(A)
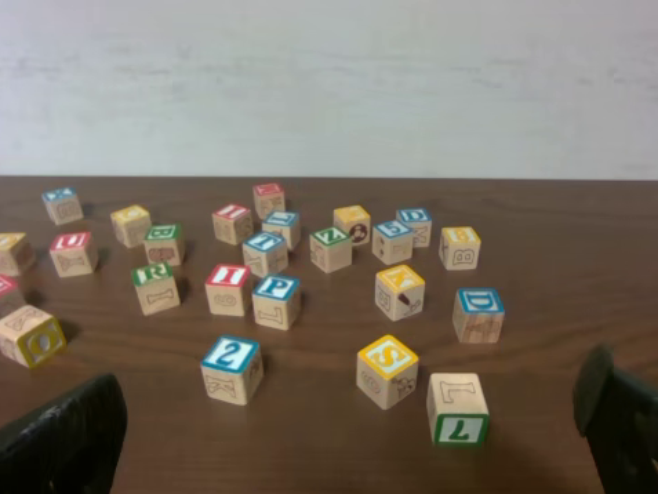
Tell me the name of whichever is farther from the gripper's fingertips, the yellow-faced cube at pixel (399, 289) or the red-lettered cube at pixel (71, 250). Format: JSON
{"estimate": "red-lettered cube"}

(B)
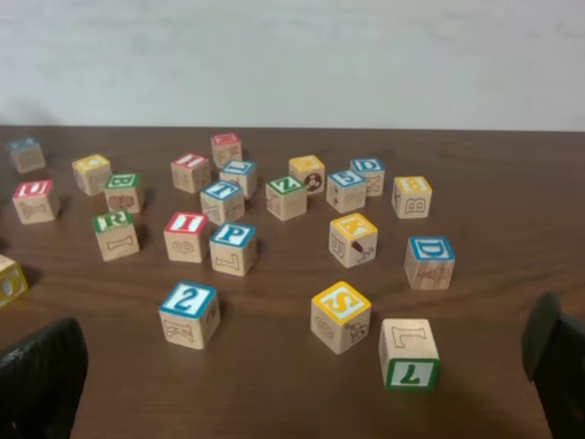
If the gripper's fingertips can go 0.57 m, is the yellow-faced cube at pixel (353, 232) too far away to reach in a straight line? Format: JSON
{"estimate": false}

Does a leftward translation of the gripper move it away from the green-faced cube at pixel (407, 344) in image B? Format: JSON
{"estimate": true}

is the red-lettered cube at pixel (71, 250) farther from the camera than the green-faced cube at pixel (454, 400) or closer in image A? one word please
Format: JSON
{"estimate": "farther"}

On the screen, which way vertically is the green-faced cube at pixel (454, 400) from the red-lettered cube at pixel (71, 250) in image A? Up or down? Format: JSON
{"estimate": "down"}

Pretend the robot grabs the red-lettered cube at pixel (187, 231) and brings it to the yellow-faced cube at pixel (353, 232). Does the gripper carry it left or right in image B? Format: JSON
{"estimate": "right"}

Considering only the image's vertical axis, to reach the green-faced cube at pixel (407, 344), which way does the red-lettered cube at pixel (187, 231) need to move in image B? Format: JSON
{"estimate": "down"}

